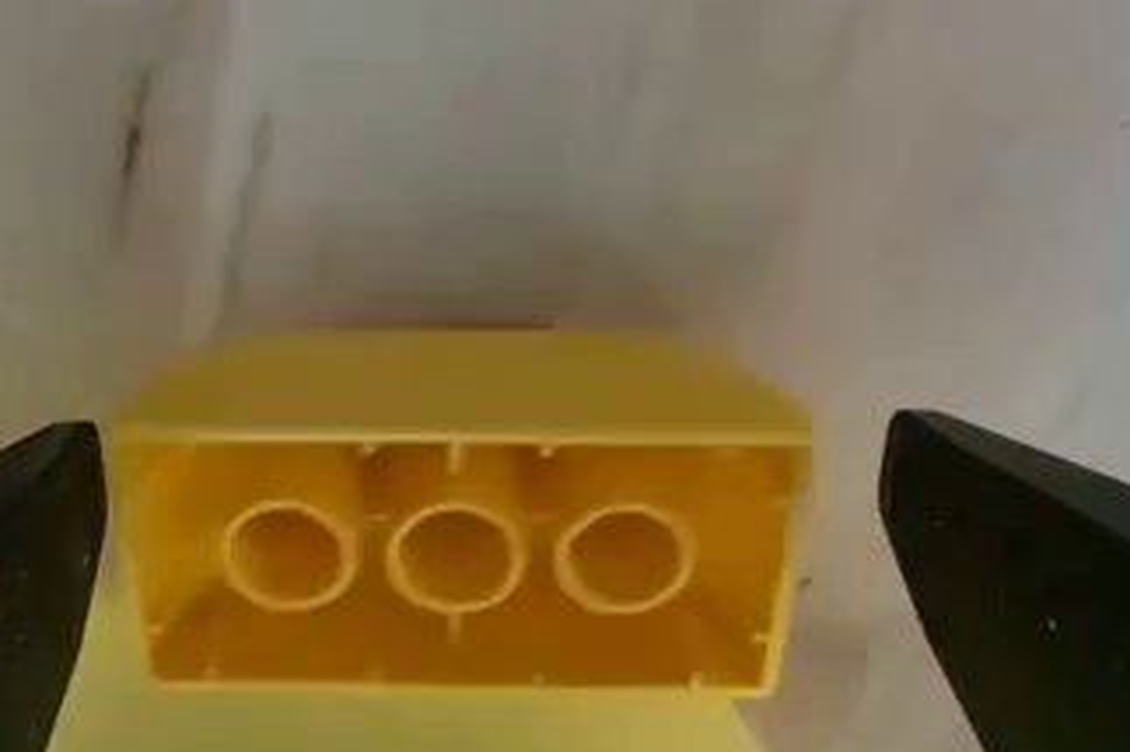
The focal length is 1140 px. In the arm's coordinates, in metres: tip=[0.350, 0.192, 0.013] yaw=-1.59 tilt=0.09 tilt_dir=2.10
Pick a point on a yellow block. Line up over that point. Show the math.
Yellow block: at (456, 515)
Spot straight below the gripper: (525, 486)
Error right in the image ~ -0.007 m
Error up in the image ~ -0.002 m
Image right, in the arm's axes = (cos(yaw), sin(yaw)) = (cos(-1.59), sin(-1.59)) = (-0.019, -1.000)
Image up, in the arm's axes = (-sin(yaw), cos(yaw)) = (1.000, -0.019)
Move = error right * image right + error up * image up = -0.007 * (-0.019, -1.000) + (-0.002) * (1.000, -0.019) = (-0.002, 0.007) m
Target = tip + move = (0.350, 0.192) + (-0.002, 0.007) = (0.348, 0.199) m
Distance to move = sqrt((-0.002)**2 + 0.007**2) = 0.007 m
Lined up before the move (within 0.02 m)? 0.007 < 0.02, so yes
